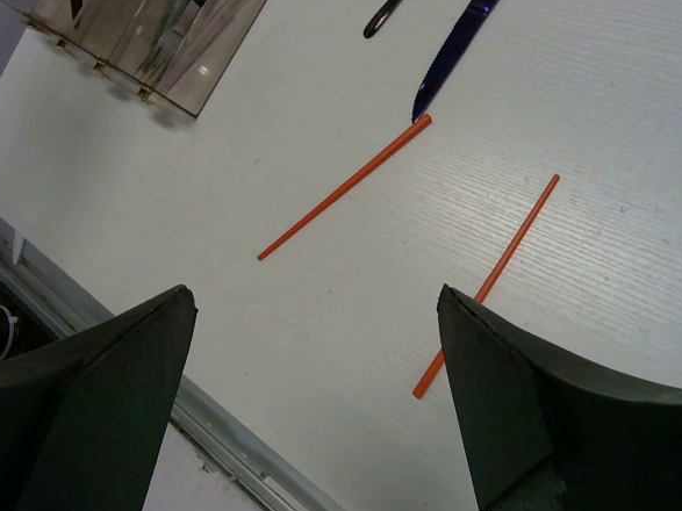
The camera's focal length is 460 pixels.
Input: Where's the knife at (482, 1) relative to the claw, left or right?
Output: right
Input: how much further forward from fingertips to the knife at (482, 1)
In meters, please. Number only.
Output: 0.305
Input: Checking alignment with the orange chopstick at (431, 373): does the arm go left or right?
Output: right
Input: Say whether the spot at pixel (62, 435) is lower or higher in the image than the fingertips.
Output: lower
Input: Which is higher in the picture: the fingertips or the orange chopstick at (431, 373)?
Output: the fingertips
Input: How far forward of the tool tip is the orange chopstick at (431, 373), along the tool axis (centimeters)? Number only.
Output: 5.5
